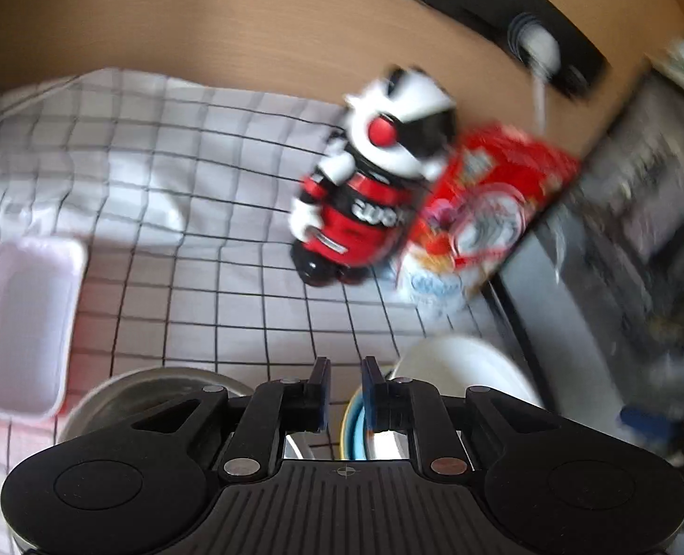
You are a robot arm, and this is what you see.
Need depth of the spot at pixel (634, 295) from the camera. Report lengths in cm. Use a full sentence.
Answer:
The camera sees the spot at pixel (634, 295) at a depth of 29.2 centimetres.
How far is it from the spot at pixel (478, 182) over to the spot at pixel (634, 295) (cm)? Use a full sentence.
Answer:
The spot at pixel (478, 182) and the spot at pixel (634, 295) sit about 22.9 centimetres from each other.
What's the camera-distance offset of the spot at pixel (563, 184) beyond the spot at pixel (372, 5) (cm)? Use a full sentence.
Answer:
Compared with the spot at pixel (372, 5), the spot at pixel (563, 184) is farther from the lens by 10.2 centimetres.
Distance of the spot at pixel (603, 345) from the lens (cm)? Use a full sentence.
Answer:
The spot at pixel (603, 345) is at a depth of 31.8 centimetres.
Between the spot at pixel (478, 182) and the spot at pixel (134, 356), what's closest to the camera? Use a full sentence.
Answer:
The nearer to the camera, of the spot at pixel (478, 182) and the spot at pixel (134, 356), is the spot at pixel (134, 356).
How far from the camera would you say the spot at pixel (290, 205) is (cm)? Use a full sentence.
Answer:
The camera is separated from the spot at pixel (290, 205) by 39.5 centimetres.
